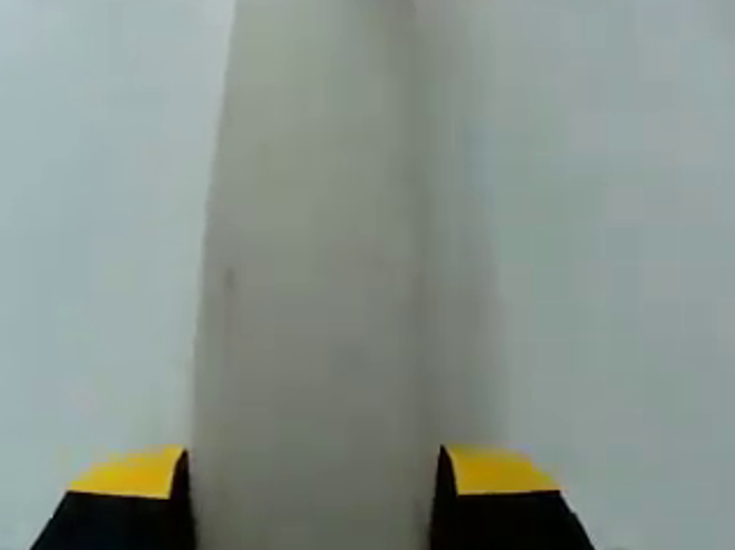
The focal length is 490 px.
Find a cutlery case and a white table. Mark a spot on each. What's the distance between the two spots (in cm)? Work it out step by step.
Cutlery case: at (309, 339), depth ≈ 10.3 cm
White table: at (3, 201), depth ≈ 14.8 cm
Gap across the image ≈ 11.9 cm
Depth gap = 14.8 − 10.3 = 4.5 cm
Distance = √(gap across the image² + depth gap²) = √(11.9² + 4.5²) = 12.7 cm
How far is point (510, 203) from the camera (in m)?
0.149
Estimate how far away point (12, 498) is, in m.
0.114
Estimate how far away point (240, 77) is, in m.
0.127
